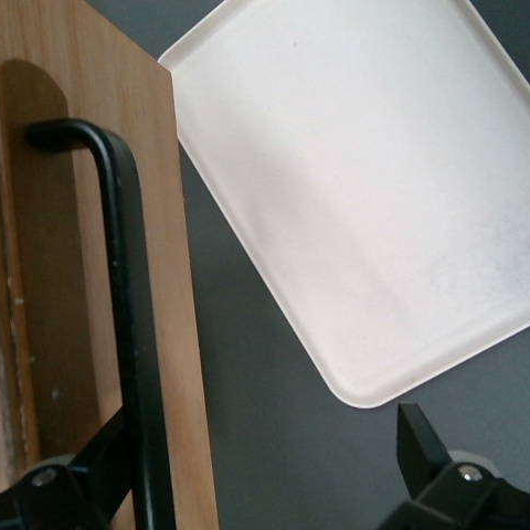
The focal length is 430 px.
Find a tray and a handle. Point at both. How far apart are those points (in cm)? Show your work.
Tray: pixel (417, 214), depth ≈ 36.2 cm
Handle: pixel (60, 135), depth ≈ 13.8 cm
Gap in the image plane ≈ 18.2 cm
Depth gap = 36.2 − 13.8 = 22.4 cm
Distance = √(gap in the image plane² + depth gap²) = √(18.2² + 22.4²) = 28.9 cm
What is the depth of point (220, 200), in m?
0.404
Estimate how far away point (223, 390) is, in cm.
41.9
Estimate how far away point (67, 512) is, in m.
0.079
